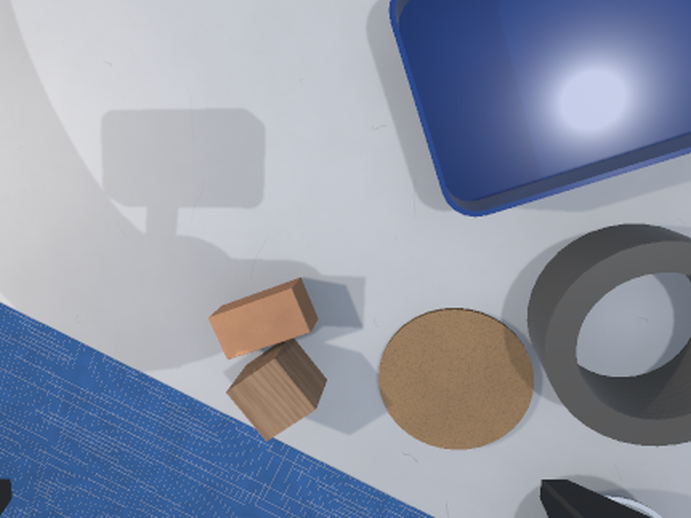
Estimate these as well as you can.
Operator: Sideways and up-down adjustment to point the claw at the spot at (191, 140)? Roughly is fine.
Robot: Left: 71 millimetres, then up: 80 millimetres
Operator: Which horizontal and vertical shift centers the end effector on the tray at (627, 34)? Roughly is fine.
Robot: Right: 160 millimetres, then up: 130 millimetres
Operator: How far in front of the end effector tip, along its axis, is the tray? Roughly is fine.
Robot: 181 millimetres
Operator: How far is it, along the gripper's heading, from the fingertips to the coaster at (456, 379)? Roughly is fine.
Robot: 205 millimetres
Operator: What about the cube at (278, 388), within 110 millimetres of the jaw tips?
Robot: No
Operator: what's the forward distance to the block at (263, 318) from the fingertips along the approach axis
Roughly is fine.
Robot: 201 millimetres
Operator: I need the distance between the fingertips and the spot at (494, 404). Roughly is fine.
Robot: 243 millimetres
